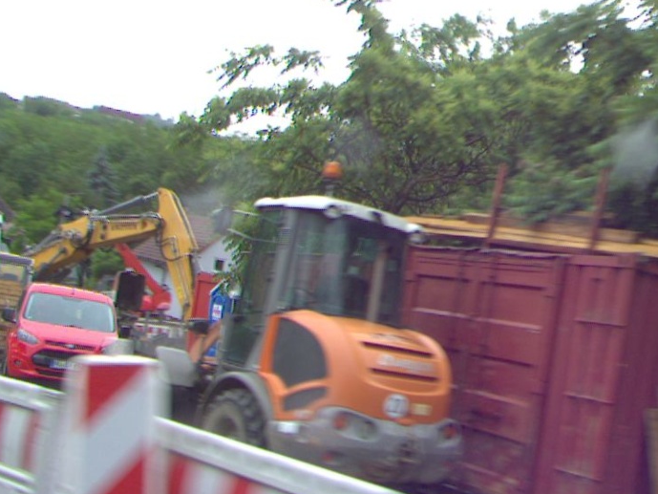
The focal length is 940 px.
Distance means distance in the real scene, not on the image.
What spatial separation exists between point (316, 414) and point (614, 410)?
7.70ft

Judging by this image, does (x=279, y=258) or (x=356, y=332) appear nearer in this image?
(x=356, y=332)

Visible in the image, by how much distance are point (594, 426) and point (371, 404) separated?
1804 mm

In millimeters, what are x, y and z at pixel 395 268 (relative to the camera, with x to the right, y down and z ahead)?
(633, 184, 8887)

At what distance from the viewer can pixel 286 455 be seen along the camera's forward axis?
7479 mm

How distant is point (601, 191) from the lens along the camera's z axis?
332 inches

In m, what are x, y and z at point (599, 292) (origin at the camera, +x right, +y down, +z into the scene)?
(2.21, 0.34, 7.55)

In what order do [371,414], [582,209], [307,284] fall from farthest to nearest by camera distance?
[582,209]
[307,284]
[371,414]

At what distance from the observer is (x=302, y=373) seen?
7.69 meters

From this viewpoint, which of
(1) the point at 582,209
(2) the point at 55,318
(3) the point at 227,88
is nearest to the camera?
(1) the point at 582,209

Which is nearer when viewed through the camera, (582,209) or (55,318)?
(582,209)

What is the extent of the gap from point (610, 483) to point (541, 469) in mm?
692

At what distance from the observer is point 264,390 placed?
25.6 ft

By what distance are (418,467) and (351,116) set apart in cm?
772

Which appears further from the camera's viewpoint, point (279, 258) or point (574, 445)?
point (279, 258)

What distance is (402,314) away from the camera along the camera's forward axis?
344 inches

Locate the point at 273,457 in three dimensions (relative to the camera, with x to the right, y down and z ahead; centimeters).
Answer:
(-43, 161, 766)

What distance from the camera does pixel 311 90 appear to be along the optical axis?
50.0 ft

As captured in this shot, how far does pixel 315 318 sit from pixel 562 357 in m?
2.07

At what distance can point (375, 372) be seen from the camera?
7.52 m

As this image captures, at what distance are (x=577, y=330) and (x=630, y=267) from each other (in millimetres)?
765

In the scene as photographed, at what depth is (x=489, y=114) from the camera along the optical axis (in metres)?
12.1

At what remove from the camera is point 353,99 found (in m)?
13.9
